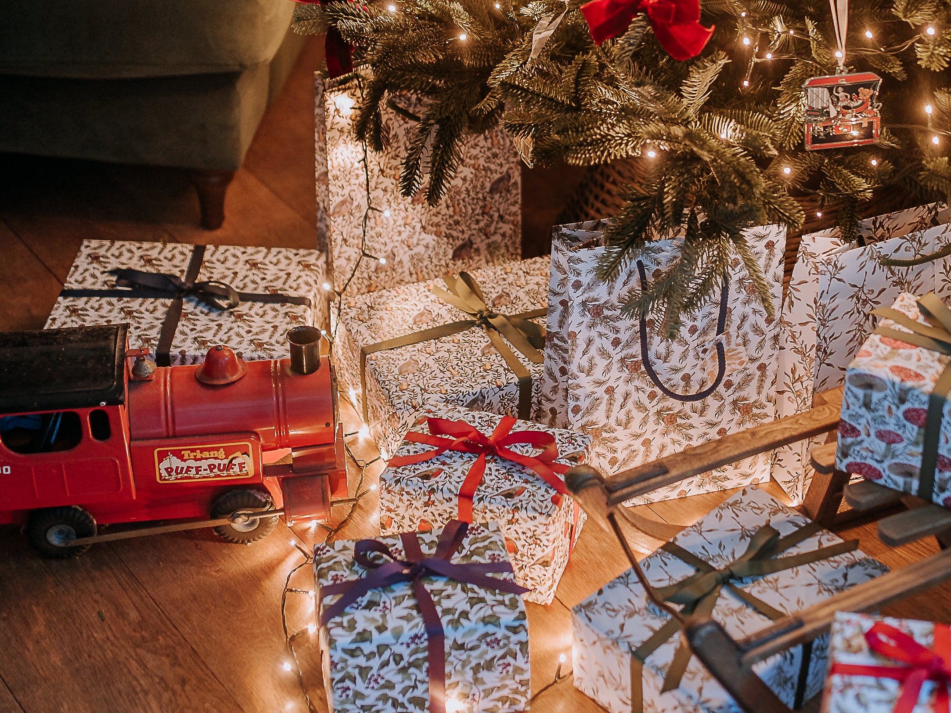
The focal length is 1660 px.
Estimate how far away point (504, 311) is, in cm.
203.2
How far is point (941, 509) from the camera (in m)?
1.571
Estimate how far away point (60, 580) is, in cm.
178.0
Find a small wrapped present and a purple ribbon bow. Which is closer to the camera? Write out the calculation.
Small wrapped present: at (196, 295), depth ≈ 201.0 cm
Purple ribbon bow: at (422, 595), depth ≈ 158.5 cm
Depths: 158.5 < 201.0
Answer: purple ribbon bow
